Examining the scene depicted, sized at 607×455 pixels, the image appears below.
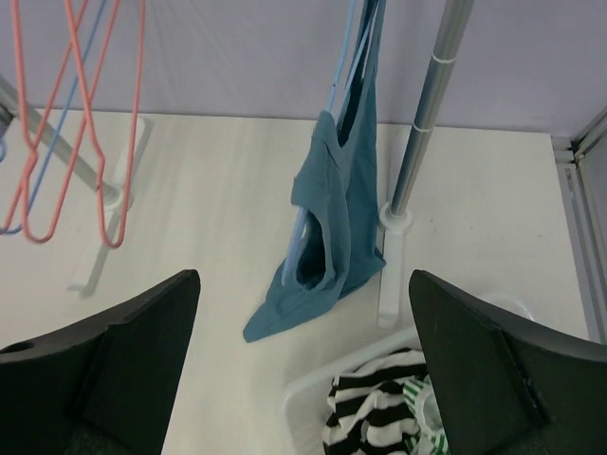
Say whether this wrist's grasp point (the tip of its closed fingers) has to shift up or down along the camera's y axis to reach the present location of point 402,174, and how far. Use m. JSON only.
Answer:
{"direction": "up", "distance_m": 0.095}

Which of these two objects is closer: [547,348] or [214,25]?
[547,348]

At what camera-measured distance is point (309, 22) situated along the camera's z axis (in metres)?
0.548

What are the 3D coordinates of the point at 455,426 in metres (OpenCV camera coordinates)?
(0.043, 0.056, 0.106)

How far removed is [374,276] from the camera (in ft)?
1.973

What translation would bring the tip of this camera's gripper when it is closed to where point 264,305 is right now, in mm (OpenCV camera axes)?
(-66, 97, 433)

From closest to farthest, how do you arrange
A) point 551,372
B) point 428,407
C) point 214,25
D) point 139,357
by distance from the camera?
point 551,372
point 139,357
point 428,407
point 214,25

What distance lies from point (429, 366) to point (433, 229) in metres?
0.534

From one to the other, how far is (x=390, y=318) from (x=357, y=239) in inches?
5.28

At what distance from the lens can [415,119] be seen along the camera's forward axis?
40.0cm

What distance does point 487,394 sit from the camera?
0.285ft

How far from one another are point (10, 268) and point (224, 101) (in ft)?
1.596

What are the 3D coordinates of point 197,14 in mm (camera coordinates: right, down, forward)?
(-166, -329, 557)

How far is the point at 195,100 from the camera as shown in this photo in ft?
2.387

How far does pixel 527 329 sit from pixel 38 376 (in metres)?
0.100

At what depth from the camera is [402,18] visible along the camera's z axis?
0.526 m

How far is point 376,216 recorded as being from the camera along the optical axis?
629mm

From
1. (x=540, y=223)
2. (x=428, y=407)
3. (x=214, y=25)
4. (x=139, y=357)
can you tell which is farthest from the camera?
(x=540, y=223)

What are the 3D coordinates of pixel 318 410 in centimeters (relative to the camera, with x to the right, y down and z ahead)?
(1.4, 23.7, 48.8)

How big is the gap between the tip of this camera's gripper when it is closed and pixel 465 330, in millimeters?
67

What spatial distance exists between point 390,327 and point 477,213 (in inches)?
10.17

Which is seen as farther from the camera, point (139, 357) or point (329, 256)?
point (329, 256)

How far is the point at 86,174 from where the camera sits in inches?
23.35

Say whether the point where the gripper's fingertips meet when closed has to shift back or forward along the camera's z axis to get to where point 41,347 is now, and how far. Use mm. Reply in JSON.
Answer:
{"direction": "back", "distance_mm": 74}

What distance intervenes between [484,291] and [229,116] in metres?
0.579

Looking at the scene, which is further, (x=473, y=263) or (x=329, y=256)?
(x=473, y=263)

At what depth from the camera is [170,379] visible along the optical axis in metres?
0.119
